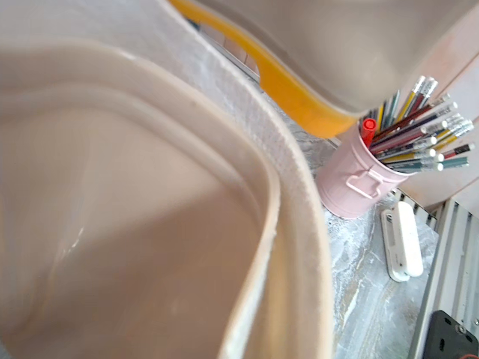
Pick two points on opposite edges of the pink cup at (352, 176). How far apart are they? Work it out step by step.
Real size ≈ 8.2 cm
Edges: (329, 159), (381, 198)
Size in the image = √((381 - 329)² + (198 - 159)²) = 65 px
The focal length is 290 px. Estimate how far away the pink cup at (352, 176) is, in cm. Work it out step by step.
Distance = focal length × real size / size in the image = 290 × 8.2 / 65 = 36.6 cm
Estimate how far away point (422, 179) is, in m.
0.532
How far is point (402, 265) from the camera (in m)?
0.381
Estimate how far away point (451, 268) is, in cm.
44.7
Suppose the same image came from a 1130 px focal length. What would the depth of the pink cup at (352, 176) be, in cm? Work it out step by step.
Distance = focal length × real size / size in the image = 1130 × 8.2 / 65 = 142.6 cm
